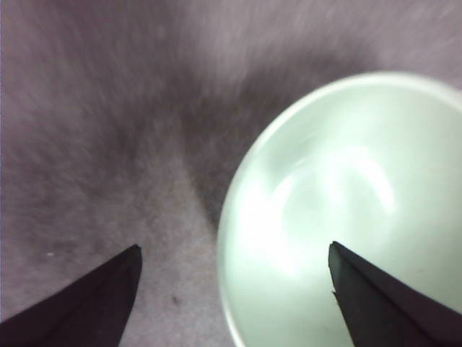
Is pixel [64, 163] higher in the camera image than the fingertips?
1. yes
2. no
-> 1
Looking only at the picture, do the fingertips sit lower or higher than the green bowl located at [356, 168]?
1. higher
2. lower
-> 2
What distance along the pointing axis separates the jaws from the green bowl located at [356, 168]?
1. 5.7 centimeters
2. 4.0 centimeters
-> 1
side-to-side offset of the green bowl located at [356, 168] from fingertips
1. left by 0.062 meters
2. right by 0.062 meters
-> 2
